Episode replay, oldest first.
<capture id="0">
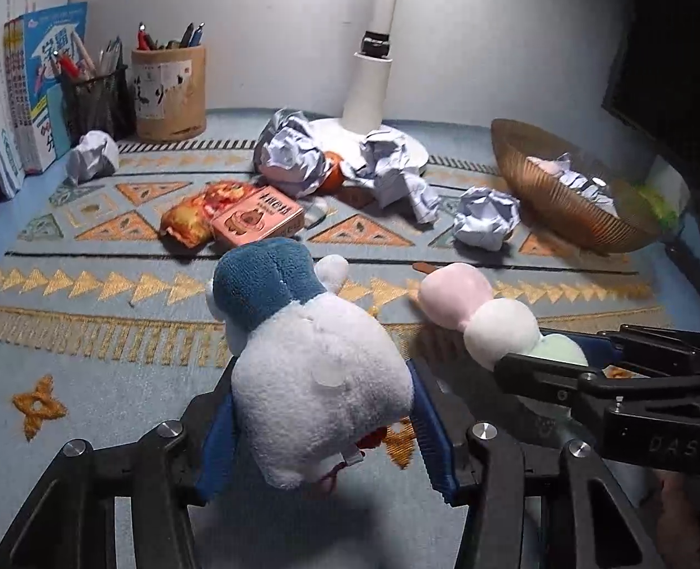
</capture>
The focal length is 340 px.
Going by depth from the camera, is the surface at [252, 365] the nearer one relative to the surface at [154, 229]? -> yes
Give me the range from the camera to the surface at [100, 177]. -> 27.8 centimeters
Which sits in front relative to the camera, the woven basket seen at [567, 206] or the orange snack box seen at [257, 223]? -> the orange snack box
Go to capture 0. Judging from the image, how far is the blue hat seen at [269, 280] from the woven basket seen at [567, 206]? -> 30.3 centimeters
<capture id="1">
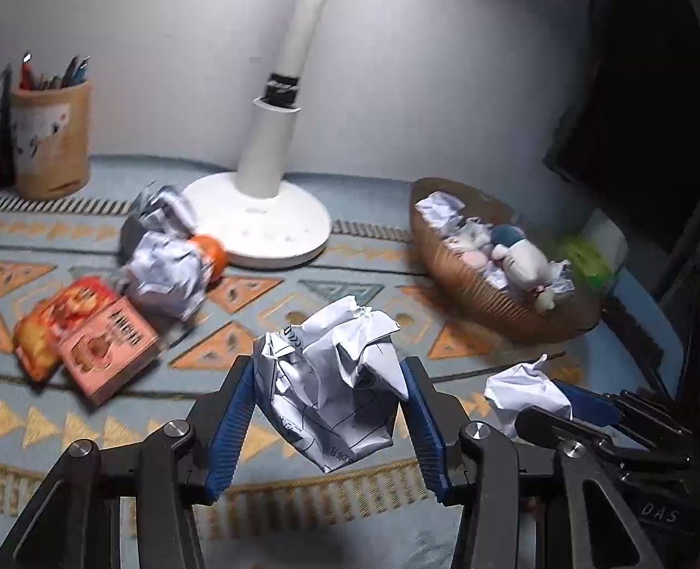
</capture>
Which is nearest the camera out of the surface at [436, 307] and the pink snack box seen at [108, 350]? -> the pink snack box seen at [108, 350]
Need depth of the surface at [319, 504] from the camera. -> 16.1 centimeters
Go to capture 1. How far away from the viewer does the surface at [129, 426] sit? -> 15.1 centimeters
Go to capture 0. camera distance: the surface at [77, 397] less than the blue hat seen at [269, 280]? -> no
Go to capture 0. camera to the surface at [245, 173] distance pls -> 31.5 centimeters
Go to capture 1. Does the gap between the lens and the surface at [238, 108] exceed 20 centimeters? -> yes
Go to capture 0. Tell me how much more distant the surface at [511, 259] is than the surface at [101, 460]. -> 22.8 centimeters
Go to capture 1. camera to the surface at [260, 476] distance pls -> 16.2 centimeters
